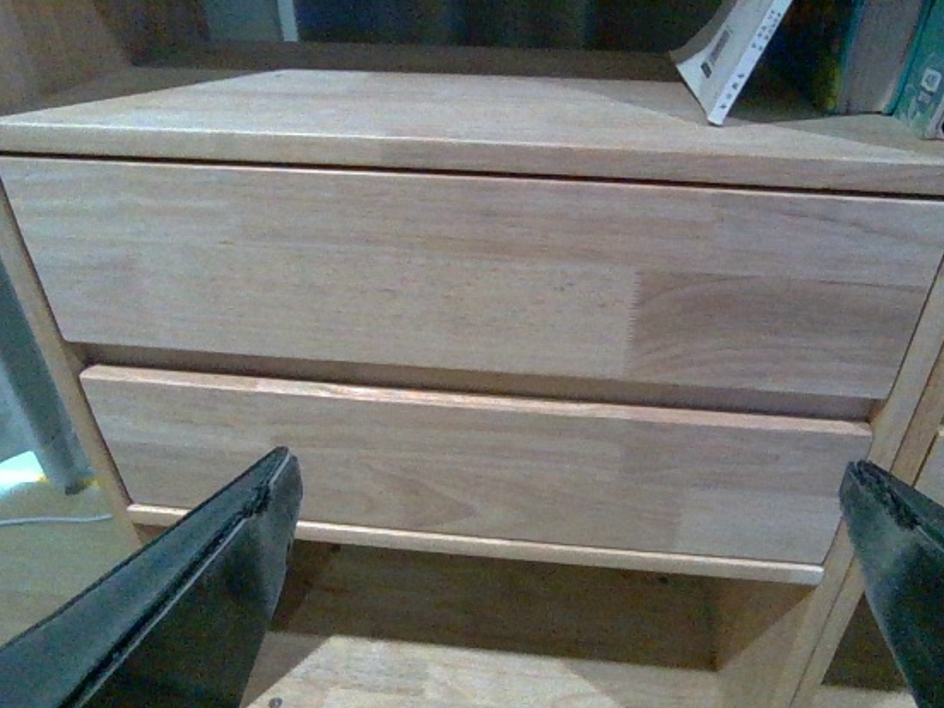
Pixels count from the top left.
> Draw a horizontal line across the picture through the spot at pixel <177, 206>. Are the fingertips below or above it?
below
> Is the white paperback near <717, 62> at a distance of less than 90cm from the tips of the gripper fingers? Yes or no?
yes
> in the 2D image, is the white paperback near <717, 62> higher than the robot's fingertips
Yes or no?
yes
